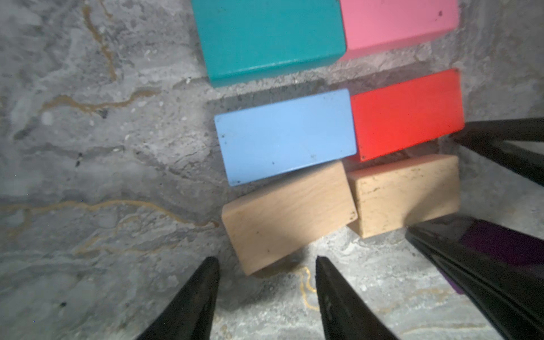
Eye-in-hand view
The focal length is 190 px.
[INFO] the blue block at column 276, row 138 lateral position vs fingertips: 4 millimetres right
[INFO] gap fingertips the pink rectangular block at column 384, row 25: 119 millimetres
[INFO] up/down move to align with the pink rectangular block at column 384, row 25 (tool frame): 100 millimetres up
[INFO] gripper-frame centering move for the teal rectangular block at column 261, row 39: 3 millimetres left, 94 millimetres up
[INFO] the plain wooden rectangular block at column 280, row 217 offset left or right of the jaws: 6 millimetres right
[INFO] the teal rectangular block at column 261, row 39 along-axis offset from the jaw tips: 26 millimetres
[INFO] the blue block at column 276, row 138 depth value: 81 millimetres
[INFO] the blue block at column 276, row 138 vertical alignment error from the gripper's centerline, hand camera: 59 millimetres up
